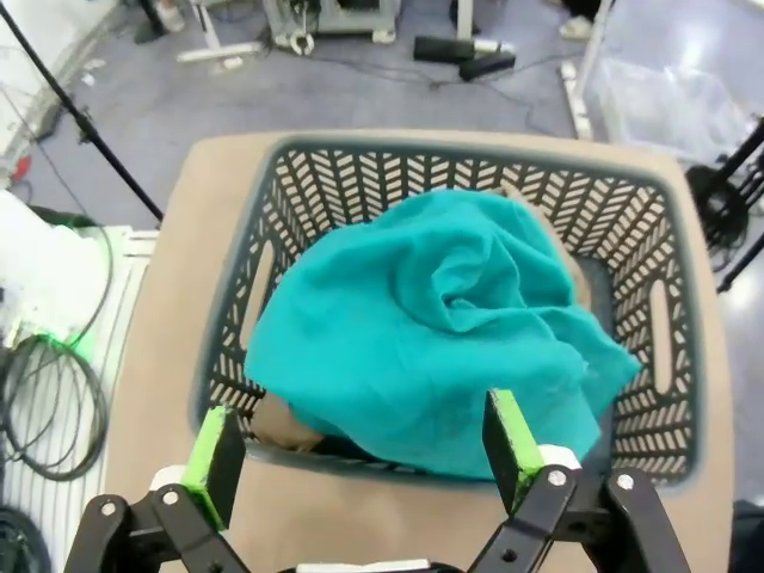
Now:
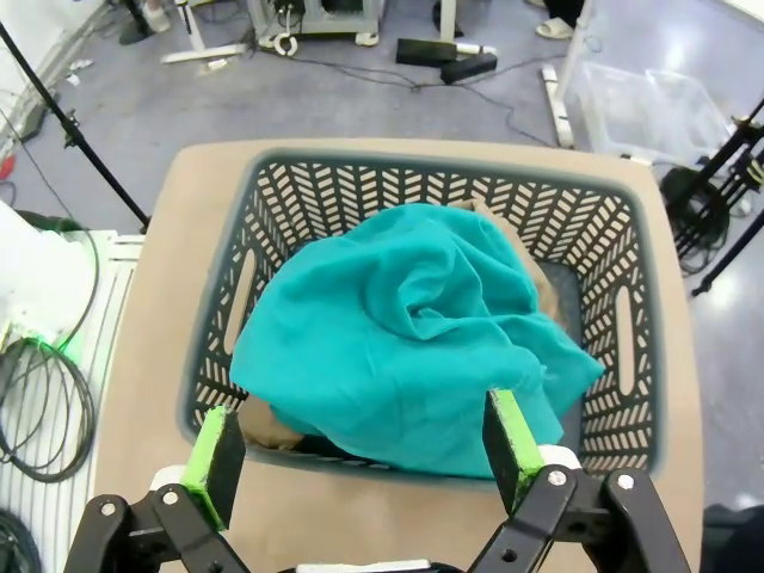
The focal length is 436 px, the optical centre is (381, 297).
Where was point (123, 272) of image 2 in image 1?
[137, 269]
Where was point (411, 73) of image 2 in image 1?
[429, 70]
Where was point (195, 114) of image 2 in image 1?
[211, 112]
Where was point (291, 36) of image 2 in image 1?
[308, 34]
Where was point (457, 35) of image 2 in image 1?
[475, 32]
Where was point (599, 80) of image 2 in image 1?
[619, 78]
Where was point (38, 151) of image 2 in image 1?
[54, 149]
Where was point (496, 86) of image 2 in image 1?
[514, 84]
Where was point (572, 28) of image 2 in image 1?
[591, 25]
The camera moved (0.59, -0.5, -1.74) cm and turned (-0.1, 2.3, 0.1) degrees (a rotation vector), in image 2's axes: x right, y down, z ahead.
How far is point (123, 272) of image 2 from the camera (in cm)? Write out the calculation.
Same point in image 1: (137, 269)
Lens distortion: too large to triangulate
Estimated depth: about 59.0 cm
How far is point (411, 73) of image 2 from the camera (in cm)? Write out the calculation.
Same point in image 1: (429, 70)
Lens distortion: too large to triangulate
Estimated depth: about 175.4 cm
